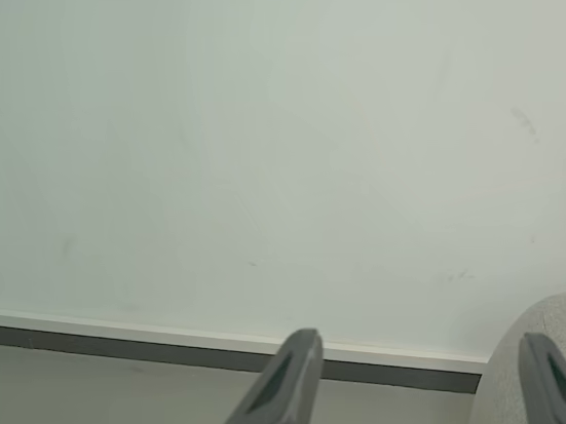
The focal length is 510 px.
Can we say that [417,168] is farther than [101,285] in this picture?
No

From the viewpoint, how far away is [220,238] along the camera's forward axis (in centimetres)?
76.5

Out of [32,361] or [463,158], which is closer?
[463,158]

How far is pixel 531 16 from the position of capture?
0.547 m

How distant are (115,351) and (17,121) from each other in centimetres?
36.2

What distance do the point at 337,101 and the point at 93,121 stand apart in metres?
0.318

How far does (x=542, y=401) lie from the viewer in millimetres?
76

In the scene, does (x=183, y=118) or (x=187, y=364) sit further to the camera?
(x=187, y=364)

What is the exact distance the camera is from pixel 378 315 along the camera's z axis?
0.736 metres

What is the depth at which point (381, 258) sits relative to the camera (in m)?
0.701

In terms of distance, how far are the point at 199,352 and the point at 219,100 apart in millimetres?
397

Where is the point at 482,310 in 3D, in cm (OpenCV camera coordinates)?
(28.1, 13.7, 68.3)

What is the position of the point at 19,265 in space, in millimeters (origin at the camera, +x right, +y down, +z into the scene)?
(-392, 88, 883)

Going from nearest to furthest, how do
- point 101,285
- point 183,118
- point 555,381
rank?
point 555,381
point 183,118
point 101,285

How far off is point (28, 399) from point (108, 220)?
300mm

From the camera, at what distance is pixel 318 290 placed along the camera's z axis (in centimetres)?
74.9

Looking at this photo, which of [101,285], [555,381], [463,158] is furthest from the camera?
[101,285]

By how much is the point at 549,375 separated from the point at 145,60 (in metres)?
0.687

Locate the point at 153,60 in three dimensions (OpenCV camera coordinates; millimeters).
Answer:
(-146, -175, 701)

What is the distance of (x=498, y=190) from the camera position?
61.9 centimetres

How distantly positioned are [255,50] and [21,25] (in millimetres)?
285

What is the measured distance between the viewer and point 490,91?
58.5 centimetres

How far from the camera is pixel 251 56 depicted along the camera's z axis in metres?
0.662
